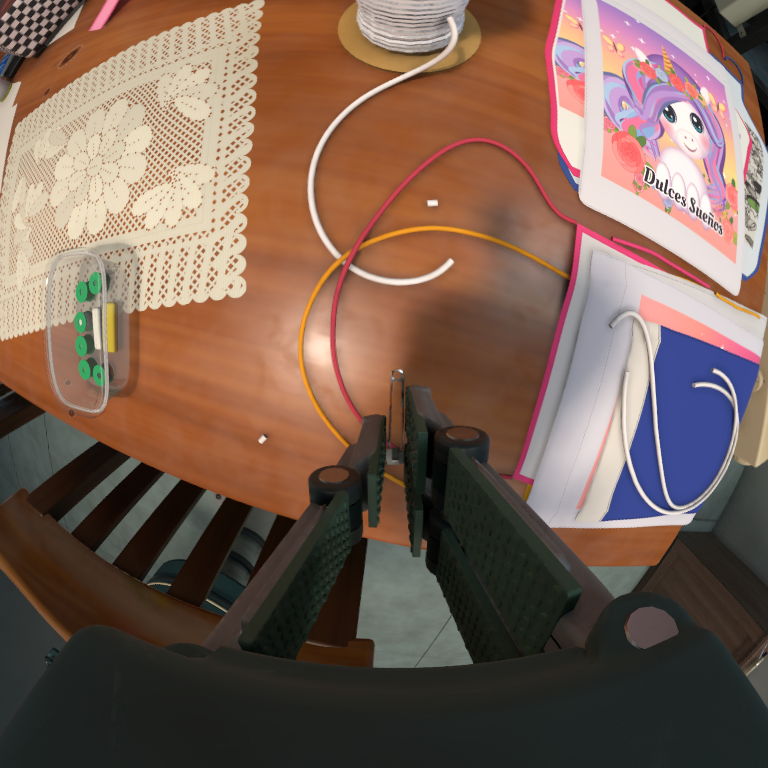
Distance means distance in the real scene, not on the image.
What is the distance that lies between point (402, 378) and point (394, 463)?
0.166ft

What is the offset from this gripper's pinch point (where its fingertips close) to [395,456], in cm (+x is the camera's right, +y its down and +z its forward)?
(0.1, 0.7, 2.4)

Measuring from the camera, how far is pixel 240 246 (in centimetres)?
22.8

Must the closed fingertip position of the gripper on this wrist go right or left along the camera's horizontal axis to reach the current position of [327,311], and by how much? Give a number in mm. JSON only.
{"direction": "left", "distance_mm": 47}

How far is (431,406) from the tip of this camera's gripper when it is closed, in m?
0.037

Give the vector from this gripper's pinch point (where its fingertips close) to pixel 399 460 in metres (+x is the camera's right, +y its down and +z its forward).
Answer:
(0.003, 0.009, 0.022)

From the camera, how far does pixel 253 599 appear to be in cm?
6.9

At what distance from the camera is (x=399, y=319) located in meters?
0.241

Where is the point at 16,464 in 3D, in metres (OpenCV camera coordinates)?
(-2.417, 0.529, 1.252)

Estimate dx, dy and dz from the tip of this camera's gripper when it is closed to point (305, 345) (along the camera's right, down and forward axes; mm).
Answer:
(-64, -64, 75)

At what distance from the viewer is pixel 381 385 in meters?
0.253

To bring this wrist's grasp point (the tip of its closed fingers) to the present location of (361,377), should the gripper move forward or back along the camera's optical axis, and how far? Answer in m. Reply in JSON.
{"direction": "forward", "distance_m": 0.079}

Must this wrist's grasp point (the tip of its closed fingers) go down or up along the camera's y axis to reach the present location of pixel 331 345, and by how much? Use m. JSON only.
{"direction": "up", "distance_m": 0.063}

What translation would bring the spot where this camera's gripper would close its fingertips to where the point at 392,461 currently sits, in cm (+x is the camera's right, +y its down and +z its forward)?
(-0.1, 1.0, 2.2)

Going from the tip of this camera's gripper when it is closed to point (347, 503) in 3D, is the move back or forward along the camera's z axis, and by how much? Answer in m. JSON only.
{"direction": "back", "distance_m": 0.062}

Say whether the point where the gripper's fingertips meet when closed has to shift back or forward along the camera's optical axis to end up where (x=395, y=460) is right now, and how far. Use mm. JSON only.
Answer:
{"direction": "forward", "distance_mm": 22}

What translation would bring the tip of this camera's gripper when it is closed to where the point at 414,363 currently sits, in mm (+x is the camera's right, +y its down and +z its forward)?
(16, -50, 76)

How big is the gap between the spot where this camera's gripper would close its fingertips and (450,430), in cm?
6.0
